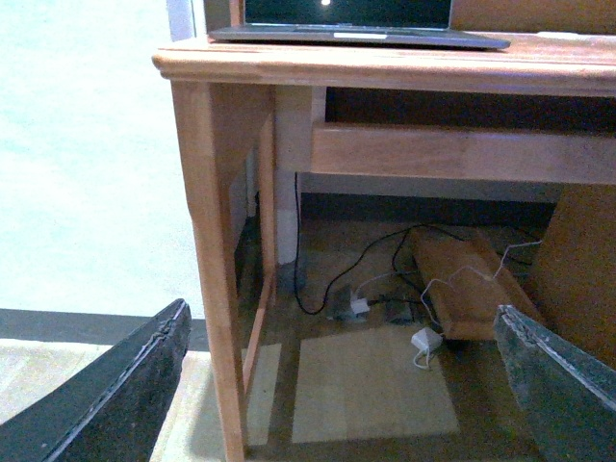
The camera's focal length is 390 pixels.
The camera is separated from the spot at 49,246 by 82 centimeters.
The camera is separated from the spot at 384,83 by 33 centimeters.
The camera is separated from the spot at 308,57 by 33 centimeters.
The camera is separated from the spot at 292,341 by 100 centimeters.
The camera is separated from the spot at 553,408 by 8 centimeters.
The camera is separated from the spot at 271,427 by 80 centimeters.
